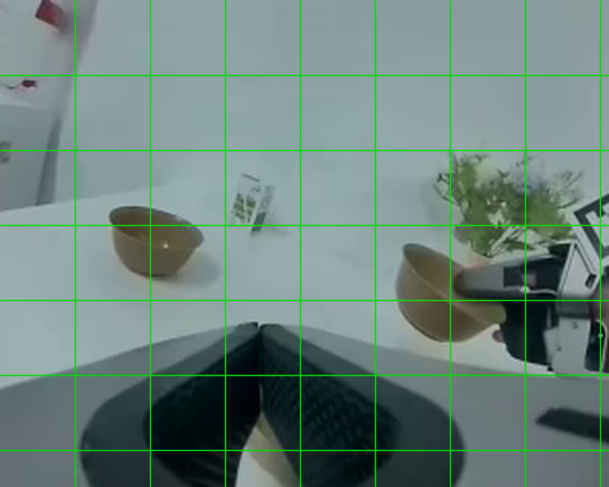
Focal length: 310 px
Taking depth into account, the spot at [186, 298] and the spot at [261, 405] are 25.0 cm apart.
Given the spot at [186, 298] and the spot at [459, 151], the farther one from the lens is the spot at [459, 151].
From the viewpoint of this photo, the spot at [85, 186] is 73.5 cm away.
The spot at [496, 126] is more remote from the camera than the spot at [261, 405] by 50.4 cm.
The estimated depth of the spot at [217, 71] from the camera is 63.0 cm.
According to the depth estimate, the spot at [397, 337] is 44.4 cm from the camera.
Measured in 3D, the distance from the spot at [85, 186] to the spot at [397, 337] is 84.1 cm.
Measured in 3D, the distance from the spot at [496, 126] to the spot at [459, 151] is 10.6 cm.
